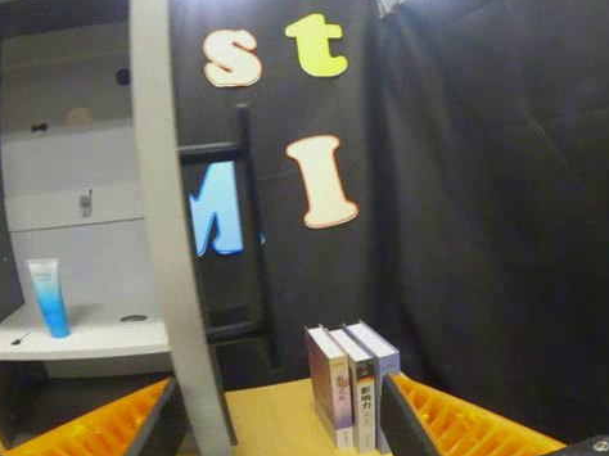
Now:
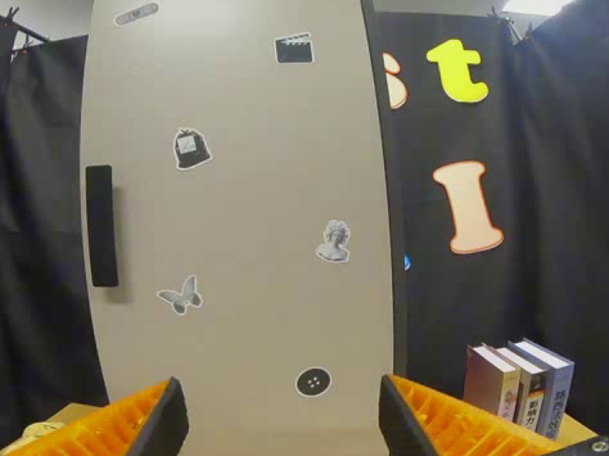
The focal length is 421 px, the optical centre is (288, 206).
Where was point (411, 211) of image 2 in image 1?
[262, 187]
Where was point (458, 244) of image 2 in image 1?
[311, 219]
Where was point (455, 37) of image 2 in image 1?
[318, 12]
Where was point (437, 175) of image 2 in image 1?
[290, 150]
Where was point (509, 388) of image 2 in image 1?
[339, 373]
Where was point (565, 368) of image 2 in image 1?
[391, 355]
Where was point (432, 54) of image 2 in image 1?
[291, 29]
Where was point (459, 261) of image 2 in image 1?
[313, 235]
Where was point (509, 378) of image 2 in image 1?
[337, 363]
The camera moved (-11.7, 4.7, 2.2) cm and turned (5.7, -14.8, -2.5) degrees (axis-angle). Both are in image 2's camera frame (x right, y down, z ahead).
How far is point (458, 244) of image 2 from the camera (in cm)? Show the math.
Match in image 1: (311, 219)
Lens distortion: too large to triangulate
Estimated depth ~ 112.7 cm
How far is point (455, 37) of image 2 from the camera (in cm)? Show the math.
Match in image 1: (318, 12)
Lens distortion: too large to triangulate
Estimated depth ~ 129.2 cm
